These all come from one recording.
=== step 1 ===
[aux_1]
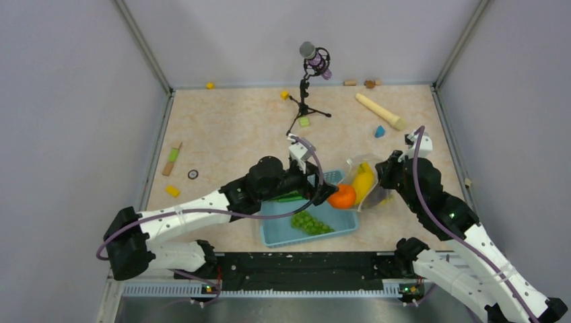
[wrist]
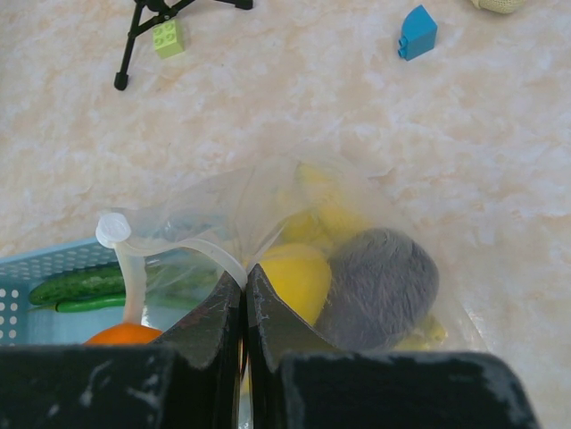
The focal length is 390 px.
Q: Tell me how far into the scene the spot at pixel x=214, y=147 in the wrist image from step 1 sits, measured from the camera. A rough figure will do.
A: Approximately 17 in
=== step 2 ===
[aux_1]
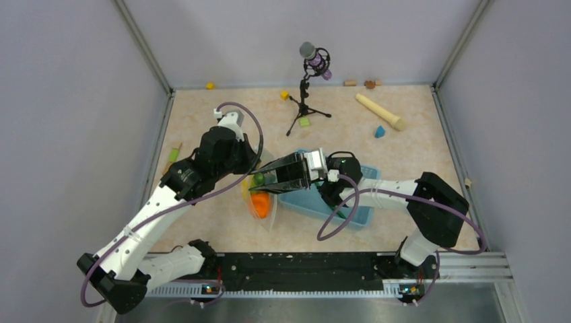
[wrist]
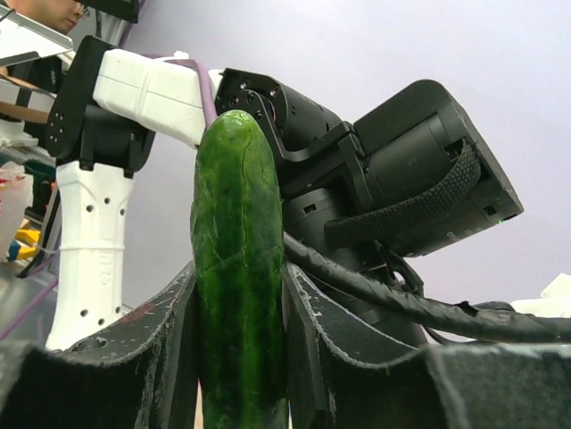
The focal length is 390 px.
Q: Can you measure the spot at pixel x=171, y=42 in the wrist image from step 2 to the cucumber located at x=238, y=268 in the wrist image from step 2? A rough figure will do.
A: Approximately 22 in
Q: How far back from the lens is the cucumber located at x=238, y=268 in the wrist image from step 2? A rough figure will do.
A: Approximately 4 in
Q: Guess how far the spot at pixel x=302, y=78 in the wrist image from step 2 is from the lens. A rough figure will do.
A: Approximately 22 in
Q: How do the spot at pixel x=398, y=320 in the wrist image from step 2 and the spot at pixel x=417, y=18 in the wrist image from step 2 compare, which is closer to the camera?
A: The spot at pixel x=398, y=320 in the wrist image from step 2
